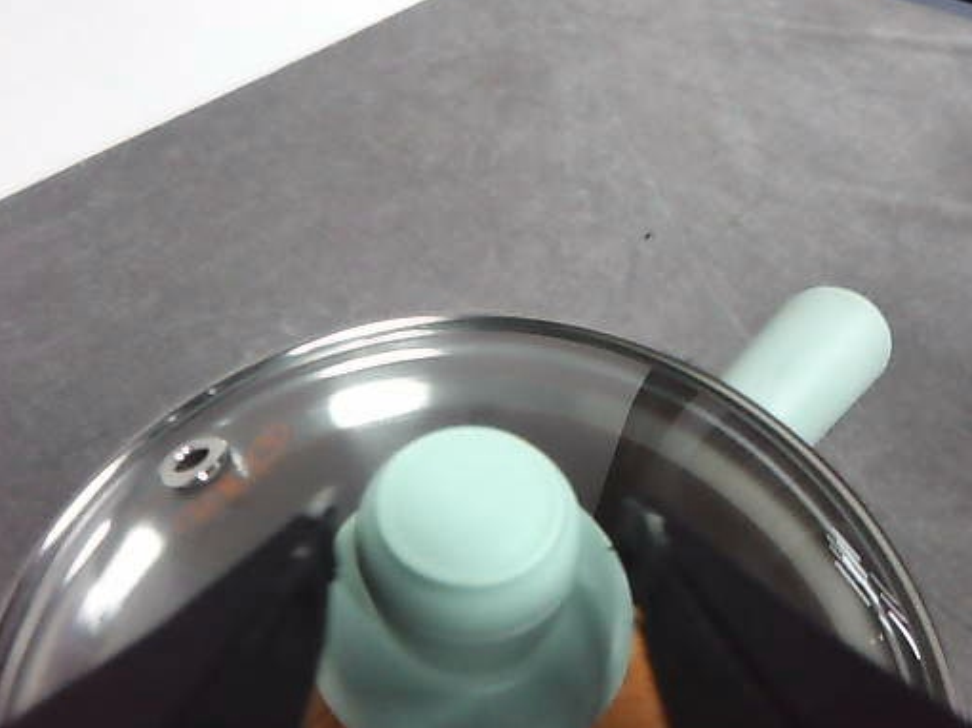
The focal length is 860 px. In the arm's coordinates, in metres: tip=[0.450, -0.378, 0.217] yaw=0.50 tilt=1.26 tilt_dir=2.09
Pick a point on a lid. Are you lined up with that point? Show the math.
Lid: pixel (241, 490)
Going straight down, the gripper lands at: (489, 527)
Offset right in the image ≈ -0.052 m
Offset up in the image ≈ 0.038 m
Image right, in the arm's axes = (cos(yaw), sin(yaw)) = (cos(0.50), sin(0.50)) = (0.878, 0.479)
Image up, in the arm's axes = (-sin(yaw), cos(yaw)) = (-0.479, 0.878)
Move = offset right × image right + offset up × image up = -0.052 × (0.878, 0.479) + 0.038 × (-0.479, 0.878) = (-0.064, 0.008) m
Target = tip + move = (0.450, -0.378) + (-0.064, 0.008) = (0.386, -0.370) m
Length of the move = √((-0.064)² + 0.008²) = 0.064 m
Lined up (within 0.02 m)? 0.064 ≥ 0.02, so no
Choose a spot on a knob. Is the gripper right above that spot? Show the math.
Knob: pixel (473, 593)
Going straight down, the gripper lands at: (489, 527)
Offset right in the image ≈ -0.002 m
Offset up in the image ≈ -0.015 m
Image right, in the arm's axes = (cos(yaw), sin(yaw)) = (cos(0.50), sin(0.50)) = (0.878, 0.479)
Image up, in the arm's axes = (-sin(yaw), cos(yaw)) = (-0.479, 0.878)
Move = offset right × image right + offset up × image up = -0.002 × (0.878, 0.479) + (-0.015) × (-0.479, 0.878) = (0.005, -0.014) m
Target = tip + move = (0.450, -0.378) + (0.005, -0.014) = (0.455, -0.392) m
Length of the move = √(0.005² + (-0.014)²) = 0.015 m
Lined up (within 0.02 m)? 0.015 < 0.02, so yes
